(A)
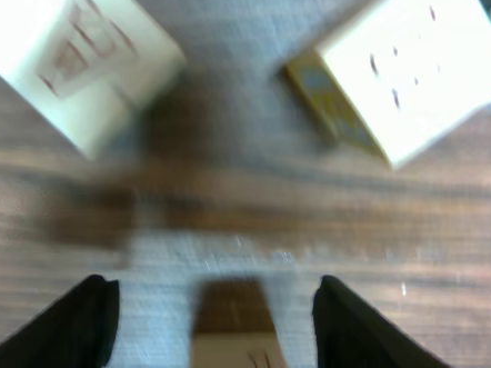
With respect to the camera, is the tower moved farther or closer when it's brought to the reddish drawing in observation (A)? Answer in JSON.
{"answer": "closer"}
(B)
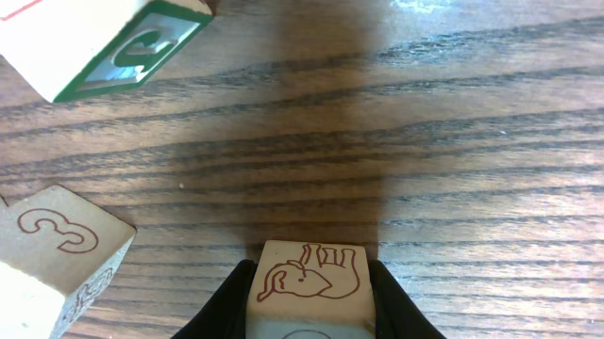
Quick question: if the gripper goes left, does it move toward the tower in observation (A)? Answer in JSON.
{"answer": false}
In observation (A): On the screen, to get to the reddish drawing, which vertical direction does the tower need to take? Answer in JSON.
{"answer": "up"}
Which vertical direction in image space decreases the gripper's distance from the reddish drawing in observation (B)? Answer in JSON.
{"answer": "up"}
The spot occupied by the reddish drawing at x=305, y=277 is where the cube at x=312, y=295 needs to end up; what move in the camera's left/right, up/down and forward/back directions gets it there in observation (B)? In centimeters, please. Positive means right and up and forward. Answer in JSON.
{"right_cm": -0.2, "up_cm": 0.3, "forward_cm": 0.6}
